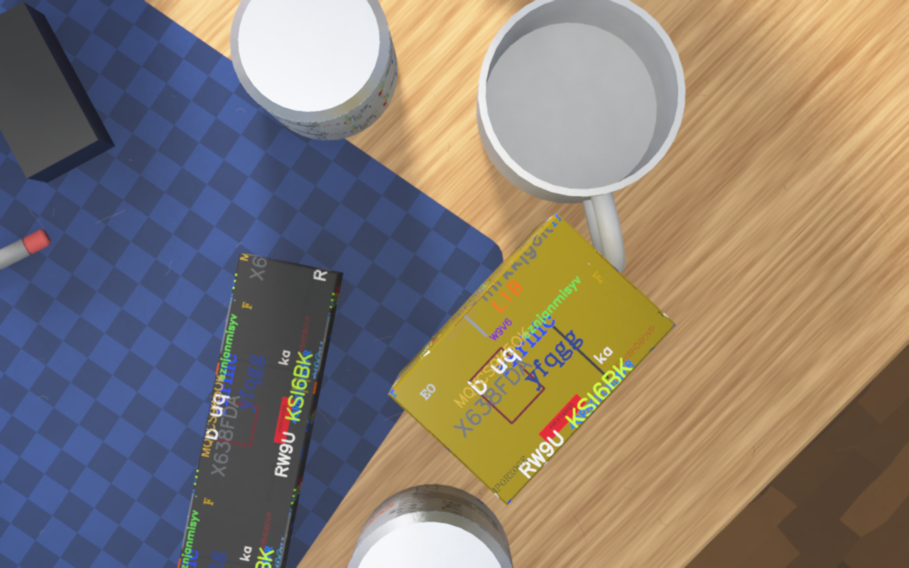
Looking at this photo, what's the depth of the mug @ [580, 105]? In centimetres, please. Return JSON.
=> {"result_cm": 90.4}
Compared with the can @ [316, 62], is the spot at pixel [494, 66] farther from the camera? Return JSON.
=> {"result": true}
Estimate how far from the lens the box @ [530, 357] is. In centimetres, please. Return JSON.
=> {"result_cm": 74.4}
How far is the block @ [44, 100] from where the picture was taken? In centimetres, please. Return JSON.
=> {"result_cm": 86.4}
How much distance lies between the mug @ [580, 105] and the can @ [316, 62], point to point? In centimetres, please. Return JSON.
=> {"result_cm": 16.6}
